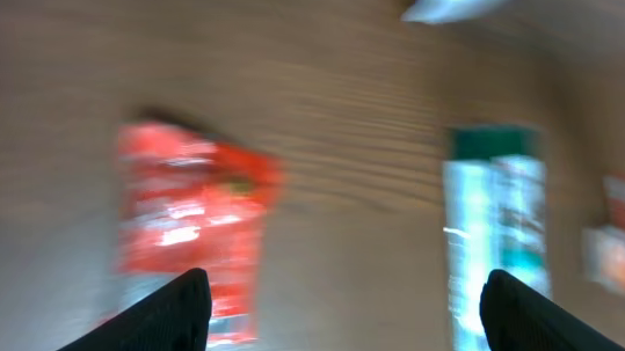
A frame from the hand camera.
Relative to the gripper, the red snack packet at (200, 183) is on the left.
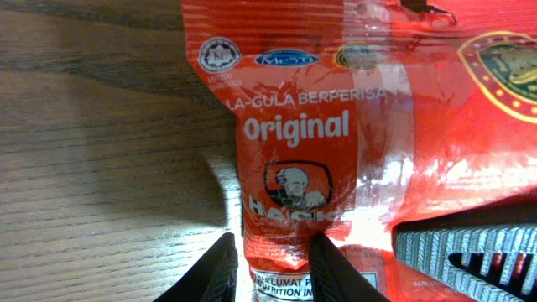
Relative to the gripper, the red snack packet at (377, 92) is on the right.
